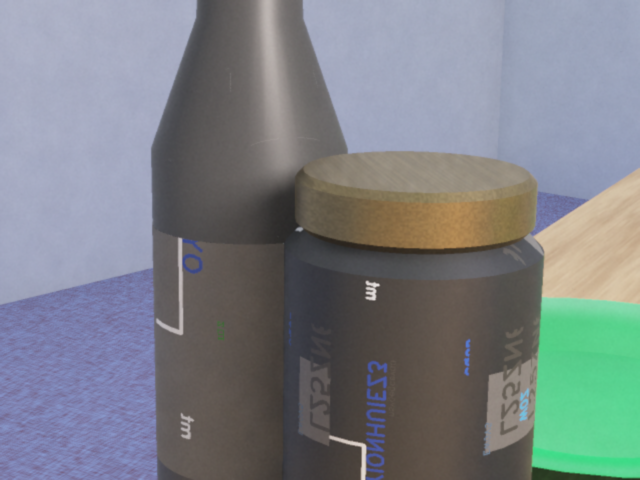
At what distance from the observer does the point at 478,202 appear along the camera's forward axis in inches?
11.45

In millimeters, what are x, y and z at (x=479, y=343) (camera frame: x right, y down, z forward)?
(39, 25, 297)

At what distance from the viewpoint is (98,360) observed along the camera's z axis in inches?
104.77

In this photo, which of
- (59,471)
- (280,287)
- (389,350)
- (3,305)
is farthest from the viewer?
(3,305)

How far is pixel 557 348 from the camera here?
0.609m

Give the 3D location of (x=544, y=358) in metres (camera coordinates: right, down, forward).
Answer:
(0.109, 0.057, 0.596)

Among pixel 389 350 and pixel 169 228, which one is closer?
pixel 389 350

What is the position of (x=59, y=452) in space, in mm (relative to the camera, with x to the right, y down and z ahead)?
(-463, 378, 2186)

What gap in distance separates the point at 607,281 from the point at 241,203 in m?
0.446

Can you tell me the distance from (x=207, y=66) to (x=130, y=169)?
9.777 feet

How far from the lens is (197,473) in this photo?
1.221 feet

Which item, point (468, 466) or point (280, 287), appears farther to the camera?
point (280, 287)

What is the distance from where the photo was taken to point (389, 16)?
13.122 feet

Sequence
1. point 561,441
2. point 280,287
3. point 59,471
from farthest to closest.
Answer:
point 59,471
point 561,441
point 280,287

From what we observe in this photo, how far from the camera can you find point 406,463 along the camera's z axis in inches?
11.85

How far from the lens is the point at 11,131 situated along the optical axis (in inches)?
117.70

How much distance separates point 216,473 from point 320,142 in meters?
0.104

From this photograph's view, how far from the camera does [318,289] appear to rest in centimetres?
30.1

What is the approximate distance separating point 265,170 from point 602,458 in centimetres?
20.5

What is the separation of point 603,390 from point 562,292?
173 millimetres

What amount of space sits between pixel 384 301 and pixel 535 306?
0.043m

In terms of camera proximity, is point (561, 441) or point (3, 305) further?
point (3, 305)

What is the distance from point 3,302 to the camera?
3057 mm
